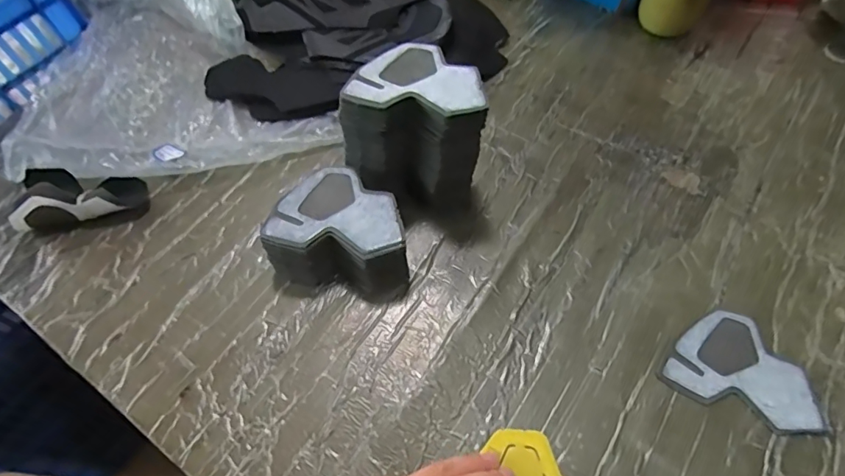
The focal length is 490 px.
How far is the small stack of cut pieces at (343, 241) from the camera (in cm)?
46.9
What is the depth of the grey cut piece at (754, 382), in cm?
42.9
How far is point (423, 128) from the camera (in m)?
0.42
